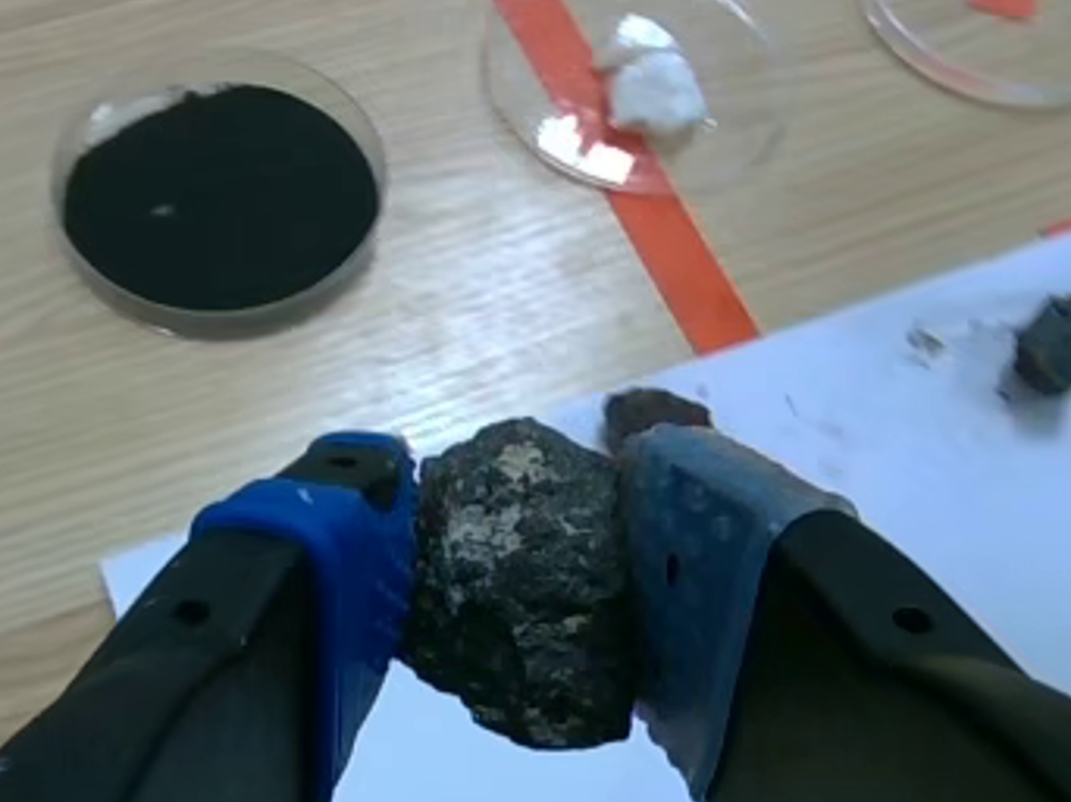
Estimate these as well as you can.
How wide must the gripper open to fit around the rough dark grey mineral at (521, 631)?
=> The rough dark grey mineral at (521, 631): about 2.3 cm.
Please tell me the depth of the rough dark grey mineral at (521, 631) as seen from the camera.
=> 12.8 cm, roughly.
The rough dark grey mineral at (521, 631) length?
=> Roughly 3.6 cm at its longest.
